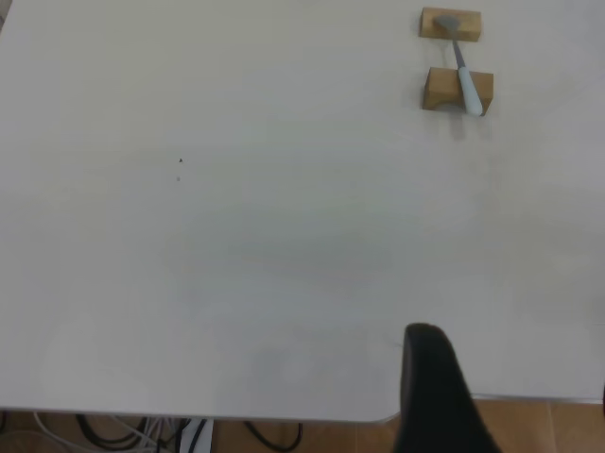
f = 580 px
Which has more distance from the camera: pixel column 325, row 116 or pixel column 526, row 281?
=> pixel column 325, row 116
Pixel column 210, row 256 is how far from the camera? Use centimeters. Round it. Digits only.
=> 51
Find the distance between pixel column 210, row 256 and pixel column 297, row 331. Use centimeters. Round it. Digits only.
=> 10
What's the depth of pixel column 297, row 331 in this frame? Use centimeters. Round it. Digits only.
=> 48
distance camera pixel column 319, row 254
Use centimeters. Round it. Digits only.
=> 51
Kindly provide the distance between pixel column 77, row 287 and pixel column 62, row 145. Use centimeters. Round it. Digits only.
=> 15
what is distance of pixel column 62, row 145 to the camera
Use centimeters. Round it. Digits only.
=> 56
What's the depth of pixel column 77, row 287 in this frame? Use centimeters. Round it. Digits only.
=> 50
